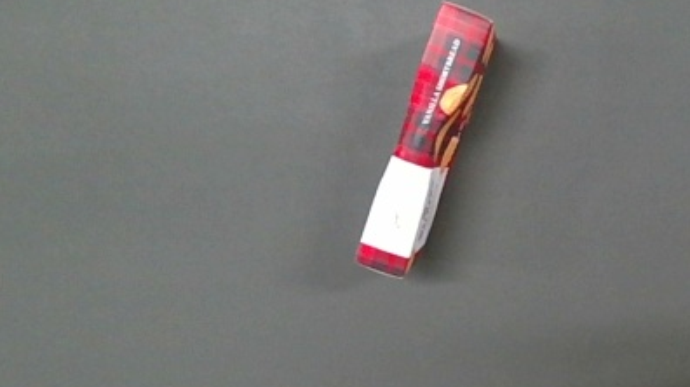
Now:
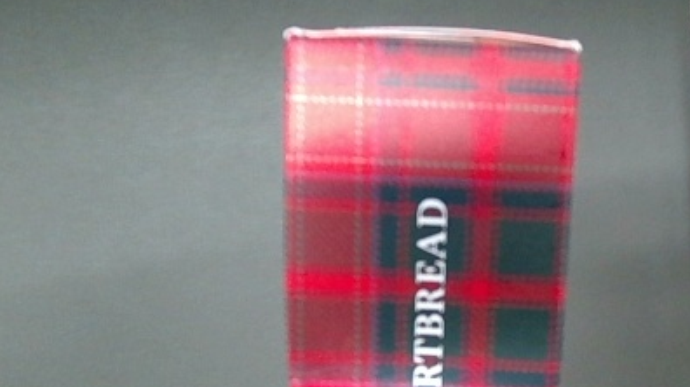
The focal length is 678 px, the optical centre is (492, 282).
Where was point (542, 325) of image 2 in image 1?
moved
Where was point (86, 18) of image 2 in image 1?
out of view
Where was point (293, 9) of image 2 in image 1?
out of view
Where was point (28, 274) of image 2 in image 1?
[306, 12]
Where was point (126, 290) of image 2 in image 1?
[374, 29]
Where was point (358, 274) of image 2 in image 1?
moved
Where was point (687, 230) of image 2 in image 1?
out of view
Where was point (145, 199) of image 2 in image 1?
out of view
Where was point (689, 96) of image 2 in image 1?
out of view
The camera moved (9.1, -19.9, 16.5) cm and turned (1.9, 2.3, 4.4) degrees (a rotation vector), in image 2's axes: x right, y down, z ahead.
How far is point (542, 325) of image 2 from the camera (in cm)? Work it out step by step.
Match in image 1: it moved, so can't triangulate
Estimated depth ≈ 10.0 cm
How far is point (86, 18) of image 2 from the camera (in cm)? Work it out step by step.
Match in image 1: out of view, so can't triangulate
Estimated depth ≈ 40.4 cm
